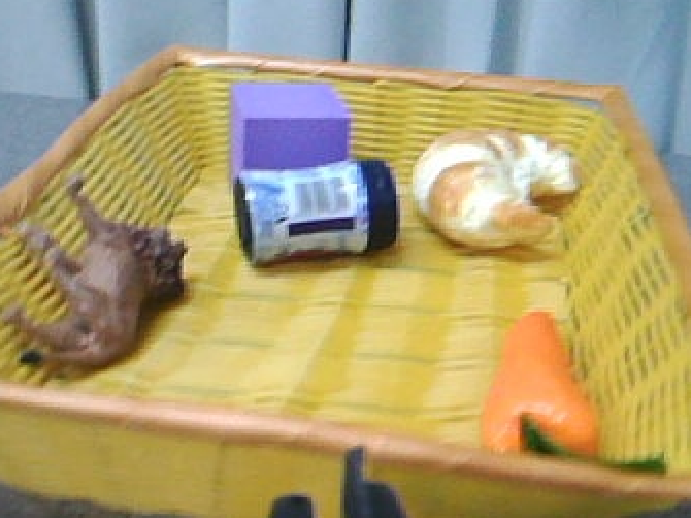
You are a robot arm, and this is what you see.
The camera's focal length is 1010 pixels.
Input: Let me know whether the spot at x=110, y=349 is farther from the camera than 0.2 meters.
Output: Yes
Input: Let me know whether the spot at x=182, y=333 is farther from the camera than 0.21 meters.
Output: Yes
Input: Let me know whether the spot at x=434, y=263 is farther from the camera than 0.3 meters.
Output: Yes
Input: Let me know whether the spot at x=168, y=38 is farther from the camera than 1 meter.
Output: No
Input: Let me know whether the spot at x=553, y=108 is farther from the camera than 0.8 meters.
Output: No
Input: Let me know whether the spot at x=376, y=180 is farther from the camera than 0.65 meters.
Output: No
